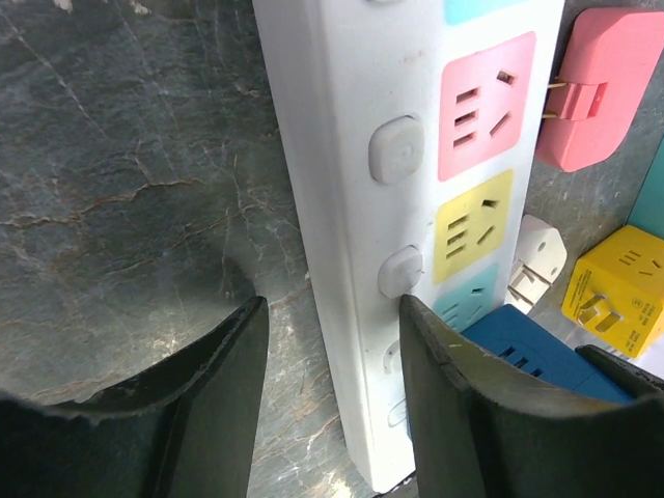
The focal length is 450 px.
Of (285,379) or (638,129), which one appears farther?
(638,129)

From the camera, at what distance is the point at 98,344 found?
0.125 meters

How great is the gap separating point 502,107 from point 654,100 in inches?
7.68

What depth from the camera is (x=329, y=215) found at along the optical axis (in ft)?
0.377

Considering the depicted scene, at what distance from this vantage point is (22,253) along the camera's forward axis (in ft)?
0.335

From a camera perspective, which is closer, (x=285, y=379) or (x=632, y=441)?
(x=632, y=441)

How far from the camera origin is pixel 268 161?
0.418 feet

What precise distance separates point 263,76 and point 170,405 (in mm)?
82

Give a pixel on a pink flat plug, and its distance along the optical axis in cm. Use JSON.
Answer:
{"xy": [607, 87], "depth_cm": 18.2}

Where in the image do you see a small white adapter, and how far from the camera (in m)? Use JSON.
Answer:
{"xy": [535, 260], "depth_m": 0.227}

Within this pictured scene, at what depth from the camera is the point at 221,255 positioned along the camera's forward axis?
0.135 meters

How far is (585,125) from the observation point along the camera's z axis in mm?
188

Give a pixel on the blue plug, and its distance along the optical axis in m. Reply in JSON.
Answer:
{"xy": [533, 354], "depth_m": 0.168}

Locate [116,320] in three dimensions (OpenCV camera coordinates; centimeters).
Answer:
(-6.0, 2.0, 12.5)

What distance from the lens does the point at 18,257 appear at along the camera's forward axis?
0.335 ft

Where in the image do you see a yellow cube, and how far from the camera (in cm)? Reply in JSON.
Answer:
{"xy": [632, 285], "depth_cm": 28.5}

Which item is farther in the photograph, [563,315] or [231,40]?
[563,315]

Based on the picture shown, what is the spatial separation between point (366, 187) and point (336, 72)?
0.030 m

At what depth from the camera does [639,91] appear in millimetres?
201

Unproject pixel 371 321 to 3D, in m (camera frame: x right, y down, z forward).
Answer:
(0.013, 0.023, 0.142)
